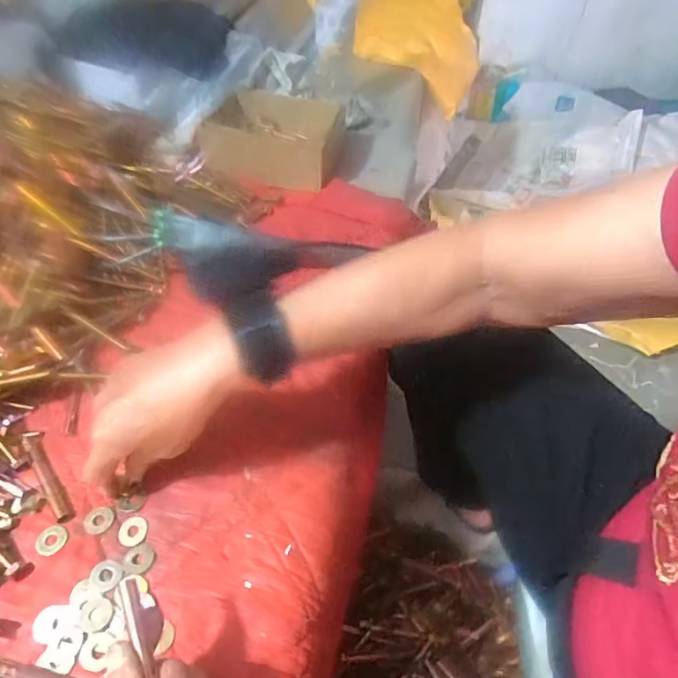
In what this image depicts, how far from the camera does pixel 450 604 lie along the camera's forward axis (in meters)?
0.670

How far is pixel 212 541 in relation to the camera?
13.90 inches

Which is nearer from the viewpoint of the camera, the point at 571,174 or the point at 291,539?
the point at 291,539

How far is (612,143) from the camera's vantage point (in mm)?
1448

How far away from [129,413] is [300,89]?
0.706 m

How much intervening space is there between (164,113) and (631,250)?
78.7 cm

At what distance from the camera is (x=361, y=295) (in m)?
0.323

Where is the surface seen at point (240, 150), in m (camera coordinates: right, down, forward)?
(-0.144, -0.273, 0.722)

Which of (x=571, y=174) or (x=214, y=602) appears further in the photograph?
(x=571, y=174)

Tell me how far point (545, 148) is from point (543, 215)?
52.51 inches

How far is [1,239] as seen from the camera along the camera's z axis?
0.496 metres

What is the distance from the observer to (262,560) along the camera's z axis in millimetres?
342

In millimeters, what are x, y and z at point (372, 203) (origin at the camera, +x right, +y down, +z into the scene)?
(43, -182, 680)

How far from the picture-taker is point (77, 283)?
19.83 inches

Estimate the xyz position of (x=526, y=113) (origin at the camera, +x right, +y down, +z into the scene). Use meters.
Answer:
(0.578, -0.700, 1.595)

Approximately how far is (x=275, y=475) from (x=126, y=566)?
12.5 cm

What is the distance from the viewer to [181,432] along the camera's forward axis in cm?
32.6

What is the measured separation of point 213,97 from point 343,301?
637mm

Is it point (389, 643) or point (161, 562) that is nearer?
point (161, 562)

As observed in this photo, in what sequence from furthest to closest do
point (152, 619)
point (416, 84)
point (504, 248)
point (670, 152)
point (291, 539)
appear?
point (670, 152) > point (416, 84) > point (291, 539) > point (504, 248) > point (152, 619)

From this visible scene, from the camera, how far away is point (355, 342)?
1.076 ft

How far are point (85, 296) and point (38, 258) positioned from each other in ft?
0.209

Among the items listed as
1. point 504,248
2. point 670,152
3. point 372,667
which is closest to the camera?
point 504,248
